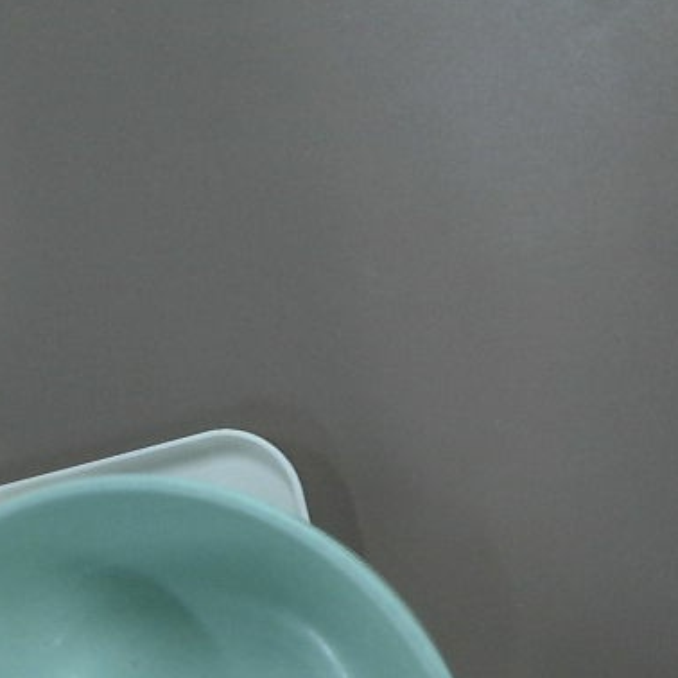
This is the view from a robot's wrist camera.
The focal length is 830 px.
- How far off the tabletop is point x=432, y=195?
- 0 mm
